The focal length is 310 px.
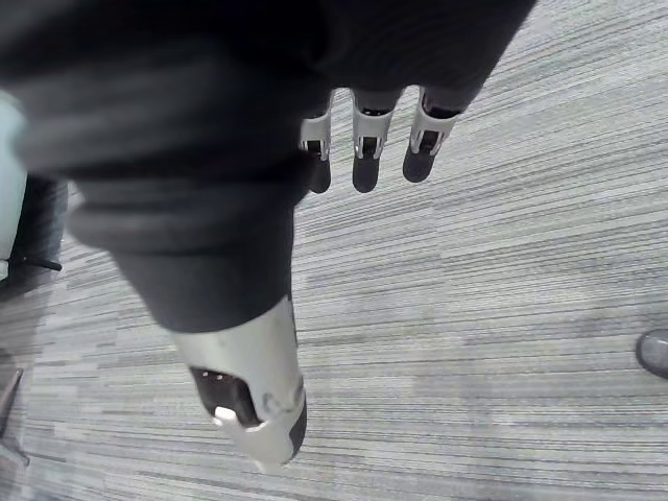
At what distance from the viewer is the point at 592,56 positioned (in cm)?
50.3

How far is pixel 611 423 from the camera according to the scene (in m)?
0.400

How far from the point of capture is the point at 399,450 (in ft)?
1.670

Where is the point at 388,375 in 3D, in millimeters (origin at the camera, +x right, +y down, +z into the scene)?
(112, 196, 545)

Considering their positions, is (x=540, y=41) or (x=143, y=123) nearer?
(x=143, y=123)

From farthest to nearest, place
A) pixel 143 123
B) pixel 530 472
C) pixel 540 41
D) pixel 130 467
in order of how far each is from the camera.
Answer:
1. pixel 130 467
2. pixel 540 41
3. pixel 530 472
4. pixel 143 123

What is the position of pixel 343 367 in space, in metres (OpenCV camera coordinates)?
(0.037, 0.197, 0.586)

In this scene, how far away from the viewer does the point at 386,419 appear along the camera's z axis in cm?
53.0

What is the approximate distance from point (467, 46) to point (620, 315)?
53.6 centimetres

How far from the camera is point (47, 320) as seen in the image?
46.78 inches

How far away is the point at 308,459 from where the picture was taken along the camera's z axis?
57.7 centimetres

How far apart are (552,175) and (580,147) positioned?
0.187ft

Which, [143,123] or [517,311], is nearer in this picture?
[143,123]

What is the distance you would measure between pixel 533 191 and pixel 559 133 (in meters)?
0.104

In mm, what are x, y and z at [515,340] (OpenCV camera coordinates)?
(287, 118, 471)

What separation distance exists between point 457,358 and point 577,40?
0.570m

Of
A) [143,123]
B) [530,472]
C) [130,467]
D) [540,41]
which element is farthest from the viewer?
[130,467]

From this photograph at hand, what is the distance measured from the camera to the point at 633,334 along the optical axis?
1.341 ft

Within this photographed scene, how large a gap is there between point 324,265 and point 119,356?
27.66 inches

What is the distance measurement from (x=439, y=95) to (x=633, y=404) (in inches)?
20.74

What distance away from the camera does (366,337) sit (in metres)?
0.579

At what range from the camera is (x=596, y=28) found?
50.9cm

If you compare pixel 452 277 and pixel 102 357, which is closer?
pixel 452 277
